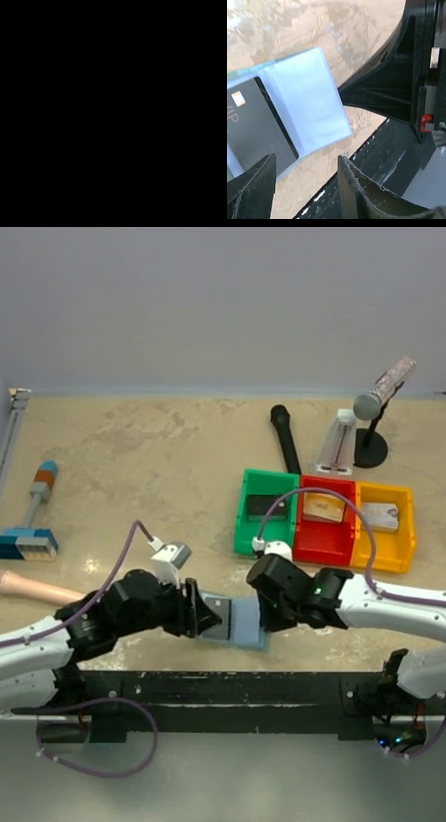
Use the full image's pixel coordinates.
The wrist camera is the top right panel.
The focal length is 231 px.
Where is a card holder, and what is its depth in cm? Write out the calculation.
Position in the image: (304, 91)
Opposite edges: (247, 68), (279, 179)
Size in the image = √((279 - 247)² + (179 - 68)²) = 116 px
True size ≈ 10.6 cm
Depth = focal length · true size / size in the image = 231 · 10.6 / 116 = 21.1 cm
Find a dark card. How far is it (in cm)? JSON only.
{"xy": [253, 129], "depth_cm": 19.5}
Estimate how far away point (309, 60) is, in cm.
21.4
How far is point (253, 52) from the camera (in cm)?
21.2
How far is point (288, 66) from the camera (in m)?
0.214
